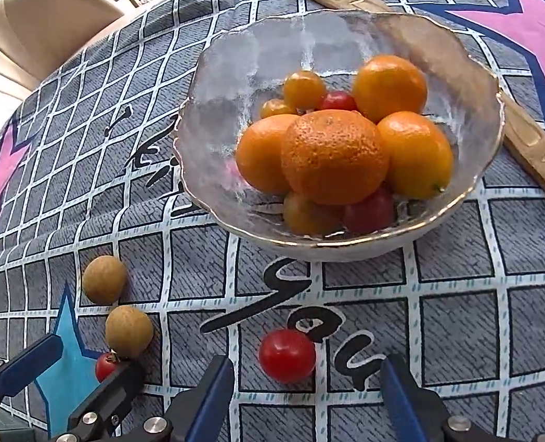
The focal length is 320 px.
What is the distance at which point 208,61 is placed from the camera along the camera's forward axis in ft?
0.447

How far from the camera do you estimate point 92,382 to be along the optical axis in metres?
0.155

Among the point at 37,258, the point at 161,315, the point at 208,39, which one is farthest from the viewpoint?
the point at 208,39

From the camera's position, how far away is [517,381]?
0.091 metres

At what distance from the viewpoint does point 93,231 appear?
7.32 inches

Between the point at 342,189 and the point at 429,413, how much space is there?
2.85 inches

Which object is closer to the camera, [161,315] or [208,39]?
[161,315]

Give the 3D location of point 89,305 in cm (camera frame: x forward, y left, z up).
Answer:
(17.5, 11.8, -4.7)

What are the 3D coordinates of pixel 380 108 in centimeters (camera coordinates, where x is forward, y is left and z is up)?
(12.8, -4.5, 5.1)

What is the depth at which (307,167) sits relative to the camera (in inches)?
3.90

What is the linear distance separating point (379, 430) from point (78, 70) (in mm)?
448

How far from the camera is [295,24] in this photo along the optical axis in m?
0.141

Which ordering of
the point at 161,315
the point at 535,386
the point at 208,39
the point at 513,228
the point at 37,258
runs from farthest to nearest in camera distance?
the point at 208,39 > the point at 37,258 > the point at 161,315 > the point at 513,228 > the point at 535,386

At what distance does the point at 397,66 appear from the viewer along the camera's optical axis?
0.401 ft

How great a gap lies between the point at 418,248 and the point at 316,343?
0.195 feet

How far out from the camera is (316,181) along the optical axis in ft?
0.327

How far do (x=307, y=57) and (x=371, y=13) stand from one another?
1.71 inches

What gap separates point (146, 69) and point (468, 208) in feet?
0.880

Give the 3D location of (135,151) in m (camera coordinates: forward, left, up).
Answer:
(0.201, 0.092, 0.050)

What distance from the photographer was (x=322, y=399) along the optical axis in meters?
0.116

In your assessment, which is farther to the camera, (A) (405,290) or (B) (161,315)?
(B) (161,315)

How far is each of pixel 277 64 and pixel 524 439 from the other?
0.217 m

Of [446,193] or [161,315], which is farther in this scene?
[161,315]
